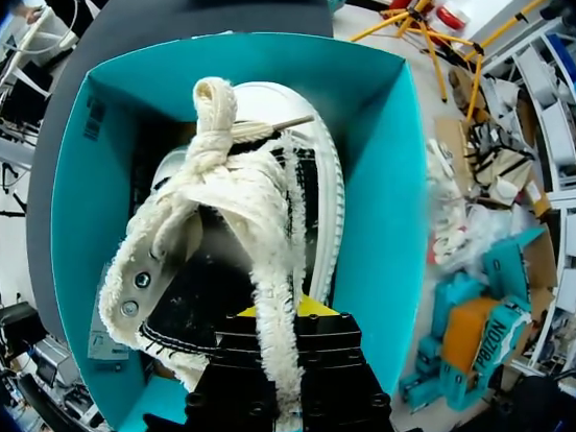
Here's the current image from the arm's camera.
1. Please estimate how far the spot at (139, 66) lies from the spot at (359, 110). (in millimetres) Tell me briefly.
The distance separating the spot at (139, 66) and the spot at (359, 110) is roughly 227 millimetres.
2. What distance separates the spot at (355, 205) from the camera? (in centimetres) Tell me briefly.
From the lens, the spot at (355, 205) is about 21.6 centimetres away.
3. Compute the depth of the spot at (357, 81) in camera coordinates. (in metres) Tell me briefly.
The spot at (357, 81) appears at a camera distance of 0.169 metres.
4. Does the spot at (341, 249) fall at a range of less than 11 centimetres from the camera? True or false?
false
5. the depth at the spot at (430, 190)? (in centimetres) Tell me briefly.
The spot at (430, 190) sits 102.2 centimetres from the camera.
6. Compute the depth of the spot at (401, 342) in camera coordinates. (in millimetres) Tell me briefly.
Looking through the camera, the spot at (401, 342) is about 122 millimetres away.
